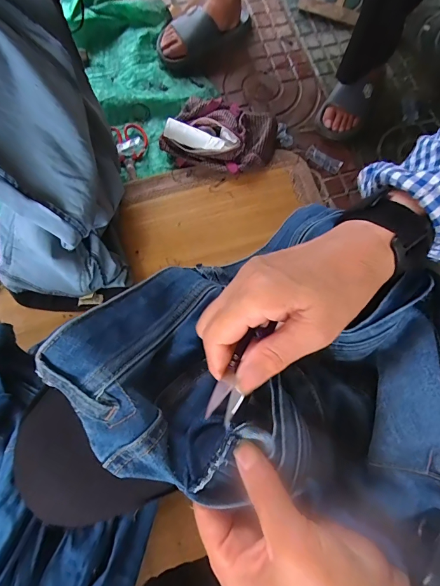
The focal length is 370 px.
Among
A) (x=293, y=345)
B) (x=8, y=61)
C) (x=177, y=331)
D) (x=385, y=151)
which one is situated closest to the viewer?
(x=293, y=345)

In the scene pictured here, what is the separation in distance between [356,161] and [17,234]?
73.4 centimetres

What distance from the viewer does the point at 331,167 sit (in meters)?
0.862

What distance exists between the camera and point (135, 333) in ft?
0.787

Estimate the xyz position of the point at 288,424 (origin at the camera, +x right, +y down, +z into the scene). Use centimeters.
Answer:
(4.1, 8.0, 22.2)

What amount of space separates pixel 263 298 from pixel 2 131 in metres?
0.506

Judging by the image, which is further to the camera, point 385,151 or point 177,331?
point 385,151

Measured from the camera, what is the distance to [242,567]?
199 mm

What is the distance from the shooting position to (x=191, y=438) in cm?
22.4

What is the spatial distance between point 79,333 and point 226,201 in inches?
26.26

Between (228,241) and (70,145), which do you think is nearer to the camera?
(70,145)

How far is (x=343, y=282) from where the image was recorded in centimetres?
21.4

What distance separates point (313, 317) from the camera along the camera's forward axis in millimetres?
212

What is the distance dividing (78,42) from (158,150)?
1.148 ft

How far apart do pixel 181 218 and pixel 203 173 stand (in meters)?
0.118

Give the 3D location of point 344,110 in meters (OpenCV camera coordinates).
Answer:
(0.284, -0.414, 0.834)

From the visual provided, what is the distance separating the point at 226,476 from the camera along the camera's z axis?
220 mm

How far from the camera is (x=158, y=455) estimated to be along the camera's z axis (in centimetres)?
21.0

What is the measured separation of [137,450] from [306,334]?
0.118 meters

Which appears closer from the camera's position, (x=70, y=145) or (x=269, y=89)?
(x=70, y=145)

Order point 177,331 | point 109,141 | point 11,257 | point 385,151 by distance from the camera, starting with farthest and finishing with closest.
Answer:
point 385,151, point 109,141, point 11,257, point 177,331

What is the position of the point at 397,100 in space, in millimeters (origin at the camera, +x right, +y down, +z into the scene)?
(449, -487, 926)

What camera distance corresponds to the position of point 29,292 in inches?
28.68
